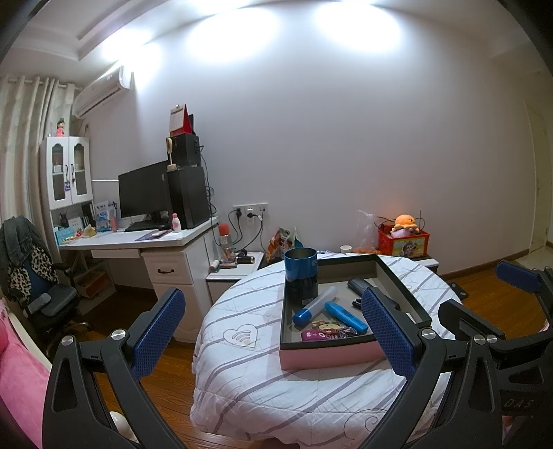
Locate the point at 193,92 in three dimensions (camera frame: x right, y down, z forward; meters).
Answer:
(-0.561, -0.974, 1.249)

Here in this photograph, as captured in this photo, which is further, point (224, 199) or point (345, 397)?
point (224, 199)

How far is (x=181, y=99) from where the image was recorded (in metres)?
1.27

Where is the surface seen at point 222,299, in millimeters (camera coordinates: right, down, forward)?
(-111, 165, 457)

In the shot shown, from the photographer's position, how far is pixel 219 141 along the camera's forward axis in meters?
1.32

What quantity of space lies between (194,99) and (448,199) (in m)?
2.02

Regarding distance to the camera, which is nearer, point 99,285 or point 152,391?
point 152,391

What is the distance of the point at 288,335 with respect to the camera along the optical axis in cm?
31.6

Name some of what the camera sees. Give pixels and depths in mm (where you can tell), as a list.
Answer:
- white desk (139,245): 980 mm
- box (328,357): 237 mm
- office chair (34,283)

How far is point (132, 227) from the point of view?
131.5 centimetres

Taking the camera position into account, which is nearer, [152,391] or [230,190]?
[152,391]

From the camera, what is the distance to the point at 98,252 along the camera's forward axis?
103.7 centimetres

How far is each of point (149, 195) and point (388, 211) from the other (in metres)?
1.64

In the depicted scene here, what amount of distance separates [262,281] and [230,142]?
1.08 meters

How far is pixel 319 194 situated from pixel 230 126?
0.74 m

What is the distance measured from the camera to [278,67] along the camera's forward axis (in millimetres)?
1147

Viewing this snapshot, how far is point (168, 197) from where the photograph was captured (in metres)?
1.11

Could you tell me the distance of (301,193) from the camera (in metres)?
1.33
